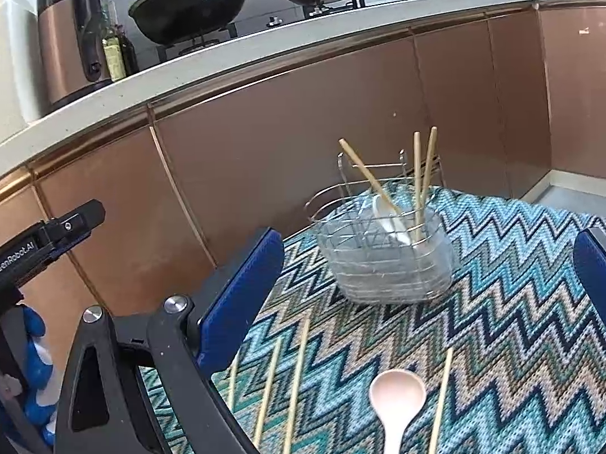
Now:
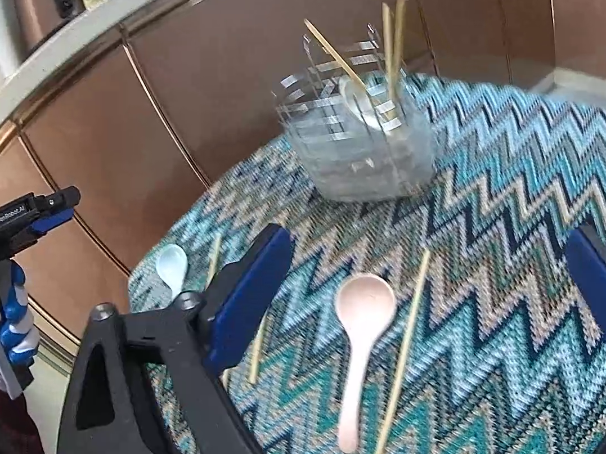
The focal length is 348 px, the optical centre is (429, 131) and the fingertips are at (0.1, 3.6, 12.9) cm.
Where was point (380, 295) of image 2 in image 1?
[410, 387]
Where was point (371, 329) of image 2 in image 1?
[403, 416]
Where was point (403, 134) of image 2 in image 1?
[427, 249]
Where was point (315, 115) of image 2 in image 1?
[347, 229]
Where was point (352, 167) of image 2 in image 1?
[378, 274]
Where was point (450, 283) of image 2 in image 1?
[472, 376]
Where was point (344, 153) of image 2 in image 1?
[372, 262]
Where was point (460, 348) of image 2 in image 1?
[485, 428]
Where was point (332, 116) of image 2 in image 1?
[363, 230]
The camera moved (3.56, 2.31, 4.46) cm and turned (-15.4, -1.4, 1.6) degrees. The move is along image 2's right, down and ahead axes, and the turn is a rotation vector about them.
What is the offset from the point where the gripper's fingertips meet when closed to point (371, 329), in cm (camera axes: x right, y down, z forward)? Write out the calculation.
Same point in image 1: (403, 416)
Lens distortion: too large to triangulate
Estimated depth ≈ 23.9 cm
Right of the camera ≈ -4.5 cm
Down from the camera ≈ 15.6 cm
Offset = (right, down, depth) - fingertips = (-4.5, 15.6, 23.9) - (0.1, 3.6, 12.9) = (-4.6, 12.0, 11.0) cm
Between the fingers? no
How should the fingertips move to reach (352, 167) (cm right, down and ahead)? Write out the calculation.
Same point in image 1: (378, 274)
Lens distortion: small
Corrected for the turn = (378, 274) rotated by (15.4, 1.4, -1.6) degrees = (392, 174)
Disparity in x = 392 - 352 = 40 px
Pixels from centre = 392 - 429 = -37 px
Depth = (focal length × move right - pixels from centre × move ahead) / disparity = (348 × 3.56 - (-37) × 4.46) / 40 = (1238.88 - (-165.02)) / 40 = 1403.9 / 40 = 35.1 cm
Right of the camera ≈ -7.9 cm
Down from the camera ≈ 3.7 cm
Offset = (right, down, depth) - fingertips = (-7.9, 3.7, 35.1) - (0.1, 3.6, 12.9) = (-8.0, 0.1, 22.2) cm
Between the fingers? no
